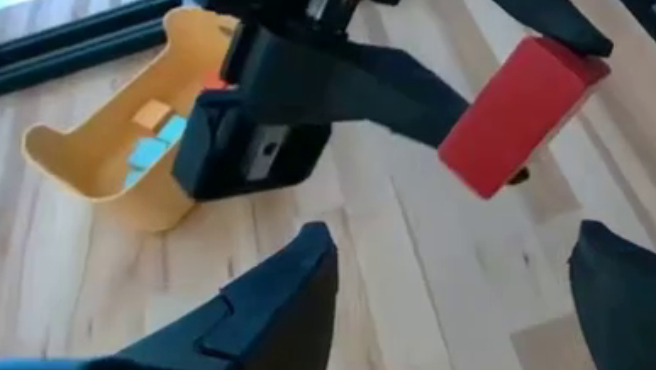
Q1. Tell me the distance from the viewpoint to the spot at pixel <555, 155>. Answer in centimetres. Round it. Don't use digits.
A1. Forty-three centimetres.

Q2. What distance separates the spot at pixel <250, 107> from the camera in centimetres? Round it. Don't use digits.
A2. Sixteen centimetres.

Q3. For the log: distance between the spot at pixel <173, 338> and the spot at pixel <555, 155> in centimetres? Round it. Don't use digits.
A3. Forty-two centimetres.

Q4. Give me the depth of the spot at pixel <163, 297>. Answer in centimetres. Round it. Don't use digits.
A4. Forty-seven centimetres.

